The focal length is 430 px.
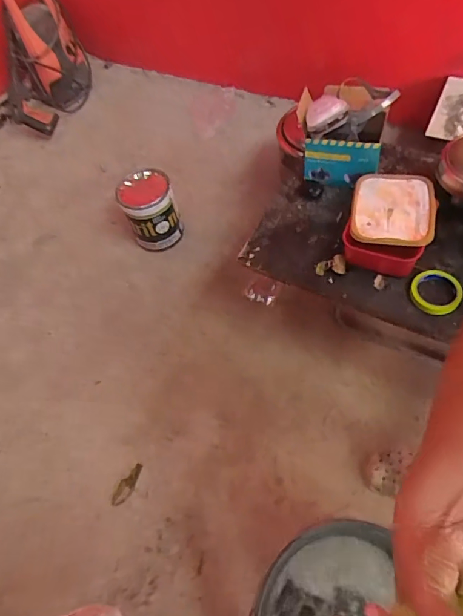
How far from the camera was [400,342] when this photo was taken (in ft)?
3.682

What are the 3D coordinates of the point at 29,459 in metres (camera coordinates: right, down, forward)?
(-0.501, 0.376, 1.076)

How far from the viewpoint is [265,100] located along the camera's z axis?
1.606 meters

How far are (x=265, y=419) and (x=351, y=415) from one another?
0.693ft

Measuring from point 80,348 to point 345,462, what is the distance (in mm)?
765

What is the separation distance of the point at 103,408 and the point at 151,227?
0.521 meters

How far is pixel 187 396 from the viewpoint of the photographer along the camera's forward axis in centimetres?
116.1

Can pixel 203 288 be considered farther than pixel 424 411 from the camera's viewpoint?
Yes

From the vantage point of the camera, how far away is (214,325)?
4.092 feet

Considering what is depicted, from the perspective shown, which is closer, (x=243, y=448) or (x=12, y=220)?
(x=243, y=448)

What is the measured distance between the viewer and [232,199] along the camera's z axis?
1514 mm

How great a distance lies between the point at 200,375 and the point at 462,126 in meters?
1.007

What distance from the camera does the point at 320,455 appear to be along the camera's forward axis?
1042 mm

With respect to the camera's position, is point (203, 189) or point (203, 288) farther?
point (203, 189)

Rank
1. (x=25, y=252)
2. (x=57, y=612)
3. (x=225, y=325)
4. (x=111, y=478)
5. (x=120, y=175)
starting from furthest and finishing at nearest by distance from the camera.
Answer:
1. (x=120, y=175)
2. (x=25, y=252)
3. (x=225, y=325)
4. (x=111, y=478)
5. (x=57, y=612)

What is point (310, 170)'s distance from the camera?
102.3 cm

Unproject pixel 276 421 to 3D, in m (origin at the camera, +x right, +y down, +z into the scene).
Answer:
(0.114, 0.287, 1.096)

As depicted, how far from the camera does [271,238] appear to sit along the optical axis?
101.7cm

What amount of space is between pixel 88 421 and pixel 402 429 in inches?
30.64

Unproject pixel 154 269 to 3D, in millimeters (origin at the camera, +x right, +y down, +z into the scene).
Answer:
(-233, -117, 1321)

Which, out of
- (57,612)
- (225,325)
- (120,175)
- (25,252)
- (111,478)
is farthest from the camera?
(120,175)

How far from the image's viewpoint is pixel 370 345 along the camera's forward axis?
1147mm

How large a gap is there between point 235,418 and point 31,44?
53.73 inches
